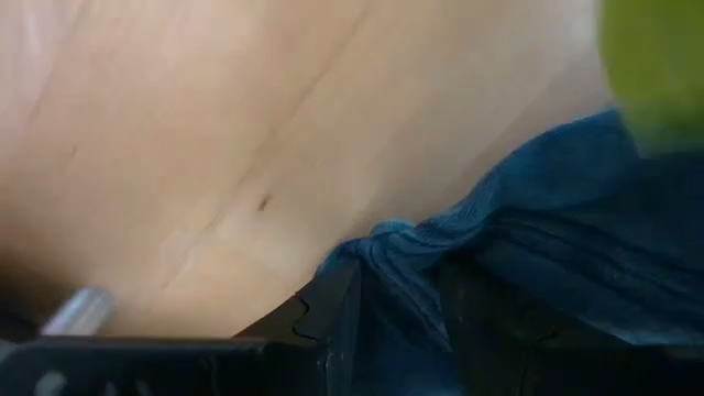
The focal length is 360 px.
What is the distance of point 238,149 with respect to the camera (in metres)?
0.09

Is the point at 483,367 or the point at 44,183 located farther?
the point at 44,183

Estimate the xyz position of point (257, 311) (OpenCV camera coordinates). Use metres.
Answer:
(-0.031, 0.036, 0.115)

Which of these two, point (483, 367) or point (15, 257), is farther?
point (15, 257)

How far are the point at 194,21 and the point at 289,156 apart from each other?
37 mm

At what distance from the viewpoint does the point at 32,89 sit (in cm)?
8.1

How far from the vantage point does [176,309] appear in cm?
11.2

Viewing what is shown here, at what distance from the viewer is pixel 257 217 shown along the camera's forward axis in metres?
0.10

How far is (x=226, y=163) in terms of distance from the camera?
0.305 feet

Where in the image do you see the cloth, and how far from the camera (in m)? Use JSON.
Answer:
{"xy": [402, 288], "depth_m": 0.103}

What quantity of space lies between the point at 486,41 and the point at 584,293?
0.07 m

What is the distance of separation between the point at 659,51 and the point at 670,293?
0.196ft

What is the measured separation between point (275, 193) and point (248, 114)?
0.072ft

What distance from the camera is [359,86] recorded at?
8.8cm

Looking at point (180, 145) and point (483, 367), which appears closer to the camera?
point (483, 367)

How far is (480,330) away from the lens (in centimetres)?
6.9

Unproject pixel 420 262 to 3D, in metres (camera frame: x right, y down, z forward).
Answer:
(0.018, 0.017, 0.100)

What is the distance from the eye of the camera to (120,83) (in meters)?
0.08
